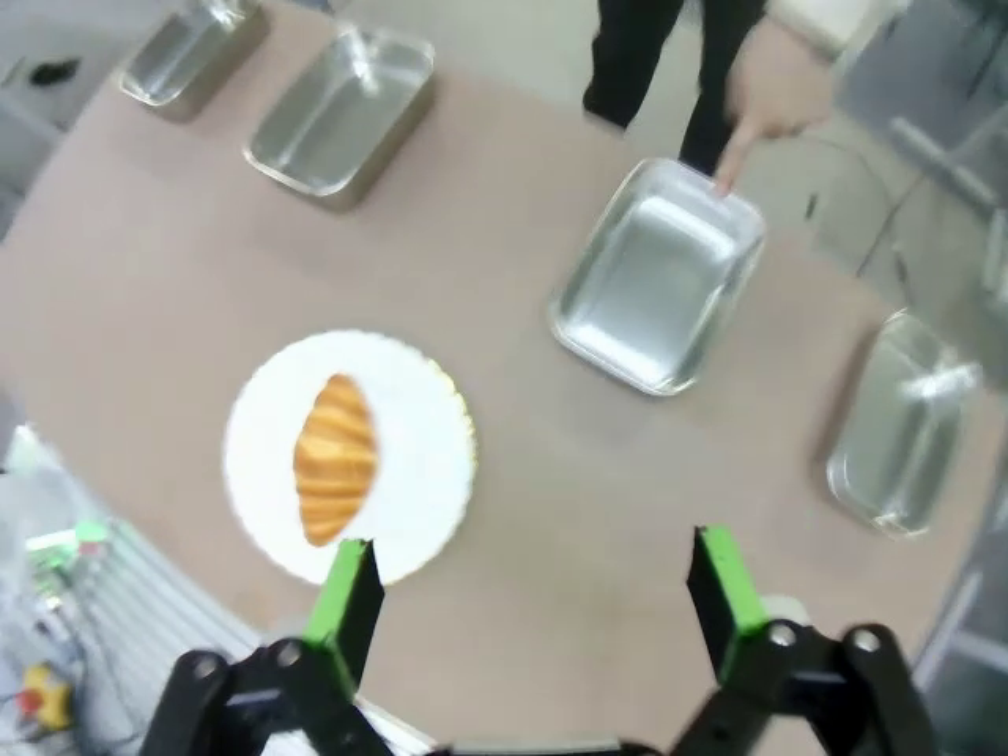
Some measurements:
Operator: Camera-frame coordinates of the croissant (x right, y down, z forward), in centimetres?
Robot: (-13.7, 4.8, 44.1)
